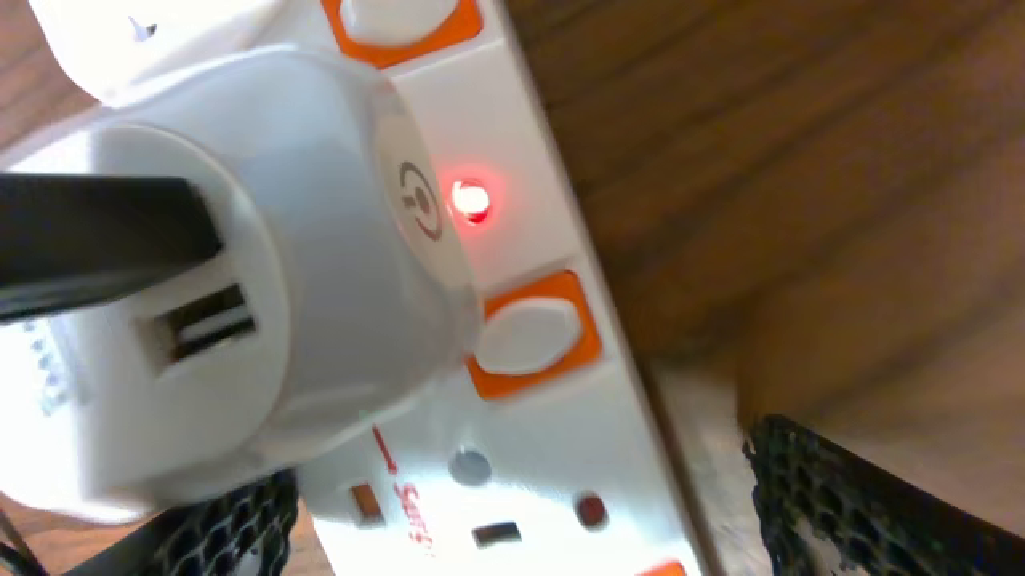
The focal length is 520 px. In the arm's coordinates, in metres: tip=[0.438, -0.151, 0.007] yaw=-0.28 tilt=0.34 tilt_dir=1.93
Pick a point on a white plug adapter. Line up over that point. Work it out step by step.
White plug adapter: pixel (215, 376)
Going straight down, the gripper lands at: (506, 475)
Error right in the image: about -0.022 m
Error up in the image: about 0.031 m
Image right, in the arm's axes = (cos(yaw), sin(yaw)) = (cos(-0.28), sin(-0.28)) = (0.961, -0.276)
Image up, in the arm's axes = (-sin(yaw), cos(yaw)) = (0.276, 0.961)
Move = error right * image right + error up * image up = -0.022 * (0.961, -0.276) + 0.031 * (0.276, 0.961) = (-0.013, 0.036) m
Target = tip + move = (0.438, -0.151) + (-0.013, 0.036) = (0.425, -0.115) m
Distance to move = sqrt((-0.013)^2 + 0.036^2) = 0.038 m
Already lined up (within 0.02 m)? 0.038 >= 0.02, so no
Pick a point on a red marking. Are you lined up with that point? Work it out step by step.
Red marking: pixel (381, 447)
Going straight down, the gripper lands at: (506, 475)
Error right in the image: about -0.020 m
Error up in the image: about 0.008 m
Image right, in the arm's axes = (cos(yaw), sin(yaw)) = (cos(-0.28), sin(-0.28)) = (0.961, -0.276)
Image up, in the arm's axes = (-sin(yaw), cos(yaw)) = (0.276, 0.961)
Move = error right * image right + error up * image up = -0.020 * (0.961, -0.276) + 0.008 * (0.276, 0.961) = (-0.017, 0.013) m
Target = tip + move = (0.438, -0.151) + (-0.017, 0.013) = (0.421, -0.138) m
Distance to move = sqrt((-0.017)^2 + 0.013^2) = 0.021 m
Lined up (within 0.02 m)? 0.021 >= 0.02, so no
